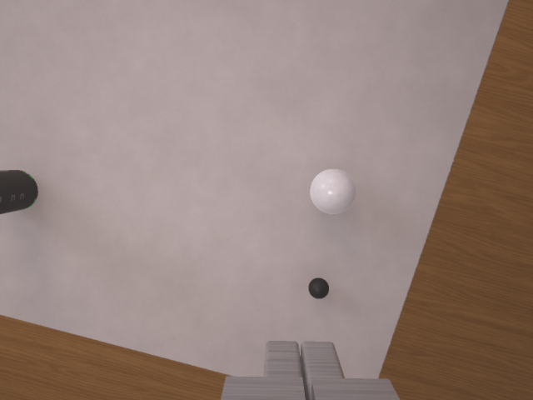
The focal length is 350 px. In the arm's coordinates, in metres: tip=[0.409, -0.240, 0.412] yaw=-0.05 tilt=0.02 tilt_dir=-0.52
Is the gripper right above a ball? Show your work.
Ball: at (333, 191)
Where the gripper would land: (277, 216)
Error right in the image ≈ 0.064 m
Error up in the image ≈ 0.039 m
Image right, in the arm's axes = (cos(yaw), sin(yaw)) = (cos(-0.05), sin(-0.05)) = (0.999, -0.050)
Image up, in the arm's axes = (-sin(yaw), cos(yaw)) = (0.050, 0.999)
Move = error right × image right + error up × image up = 0.064 × (0.999, -0.050) + 0.039 × (0.050, 0.999) = (0.066, 0.036) m
Goal = tip + move = (0.409, -0.240) + (0.066, 0.036) = (0.475, -0.204) m
Distance to move = √(0.066² + 0.036²) = 0.075 m
Lined up (within 0.02 m)? 0.075 ≥ 0.02, so no
